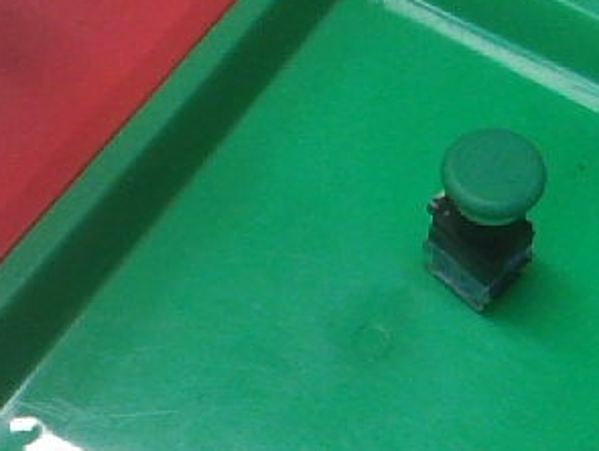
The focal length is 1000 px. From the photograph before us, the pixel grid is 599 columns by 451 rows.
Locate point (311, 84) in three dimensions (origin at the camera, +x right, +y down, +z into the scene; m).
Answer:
(0.006, -0.064, 0.468)

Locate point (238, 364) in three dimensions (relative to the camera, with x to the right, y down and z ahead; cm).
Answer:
(-2.4, 5.5, 39.7)

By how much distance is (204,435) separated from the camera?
1.252 feet

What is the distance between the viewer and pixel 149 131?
0.424 meters

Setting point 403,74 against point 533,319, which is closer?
point 533,319

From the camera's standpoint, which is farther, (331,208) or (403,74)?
(403,74)

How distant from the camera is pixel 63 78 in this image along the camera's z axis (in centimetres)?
47.1

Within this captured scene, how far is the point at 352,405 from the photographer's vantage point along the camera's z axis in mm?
386

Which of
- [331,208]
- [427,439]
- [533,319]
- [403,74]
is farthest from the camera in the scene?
[403,74]

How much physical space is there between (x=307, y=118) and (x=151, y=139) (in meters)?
0.074

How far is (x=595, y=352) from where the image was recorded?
0.394 meters

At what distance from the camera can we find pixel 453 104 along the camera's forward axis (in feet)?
1.513

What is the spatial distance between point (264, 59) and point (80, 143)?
94 millimetres

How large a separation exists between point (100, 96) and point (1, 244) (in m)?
0.098

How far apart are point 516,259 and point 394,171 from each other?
0.263ft

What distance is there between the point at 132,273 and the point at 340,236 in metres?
0.086

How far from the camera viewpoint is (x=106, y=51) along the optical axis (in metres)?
0.478

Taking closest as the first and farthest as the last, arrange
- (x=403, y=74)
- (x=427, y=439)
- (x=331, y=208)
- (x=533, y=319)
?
(x=427, y=439) → (x=533, y=319) → (x=331, y=208) → (x=403, y=74)

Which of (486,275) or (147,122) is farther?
(147,122)

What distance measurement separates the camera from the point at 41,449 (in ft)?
1.253

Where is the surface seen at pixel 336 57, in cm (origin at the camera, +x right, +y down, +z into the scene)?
(1.8, -7.8, 47.6)

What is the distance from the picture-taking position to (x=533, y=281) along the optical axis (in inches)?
16.23

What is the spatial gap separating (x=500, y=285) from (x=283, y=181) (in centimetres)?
10.7
